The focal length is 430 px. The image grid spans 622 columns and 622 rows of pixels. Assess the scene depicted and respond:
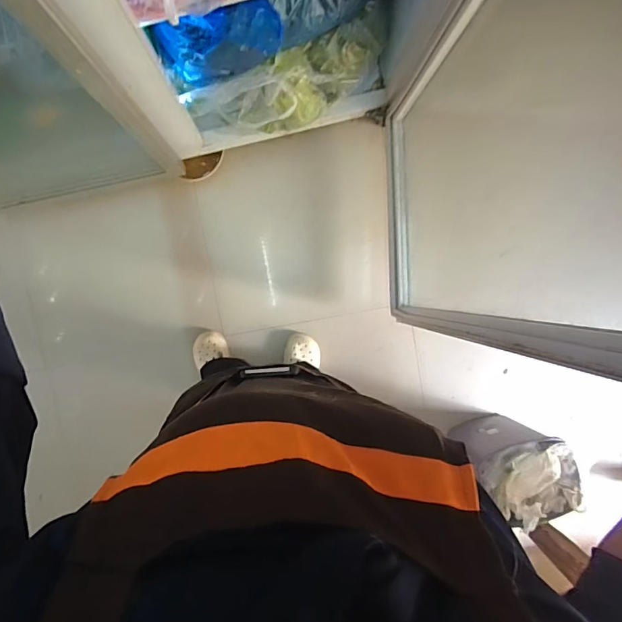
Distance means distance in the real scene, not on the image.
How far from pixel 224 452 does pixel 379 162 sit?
121.8 centimetres

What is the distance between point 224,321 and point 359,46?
84.8 centimetres

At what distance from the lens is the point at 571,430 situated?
1.50m

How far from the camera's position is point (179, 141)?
3.675 feet

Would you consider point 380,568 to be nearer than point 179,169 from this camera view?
Yes

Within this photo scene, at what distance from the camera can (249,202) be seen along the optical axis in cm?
136.5

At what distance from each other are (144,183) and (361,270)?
0.73 meters

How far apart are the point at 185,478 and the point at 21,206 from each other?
1.31 meters

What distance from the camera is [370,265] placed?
1.37m

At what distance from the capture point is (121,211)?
132.4 cm

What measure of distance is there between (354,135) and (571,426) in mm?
1194

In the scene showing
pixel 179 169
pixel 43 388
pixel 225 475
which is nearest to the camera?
pixel 225 475

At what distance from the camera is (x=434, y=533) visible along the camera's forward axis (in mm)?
243

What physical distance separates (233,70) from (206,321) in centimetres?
75.1

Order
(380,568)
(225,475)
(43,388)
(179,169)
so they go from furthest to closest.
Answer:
(43,388), (179,169), (225,475), (380,568)

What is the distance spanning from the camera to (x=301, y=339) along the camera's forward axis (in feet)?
4.44

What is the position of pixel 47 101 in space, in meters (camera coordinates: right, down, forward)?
(-0.591, -0.467, 0.927)

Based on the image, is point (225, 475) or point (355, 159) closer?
point (225, 475)

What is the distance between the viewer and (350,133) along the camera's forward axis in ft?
4.39

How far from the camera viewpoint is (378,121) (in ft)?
4.31

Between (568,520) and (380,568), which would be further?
(568,520)

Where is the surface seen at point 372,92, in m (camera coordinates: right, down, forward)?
(0.157, -0.584, 1.197)

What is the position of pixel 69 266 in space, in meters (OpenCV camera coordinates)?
(-0.786, -0.144, 1.321)
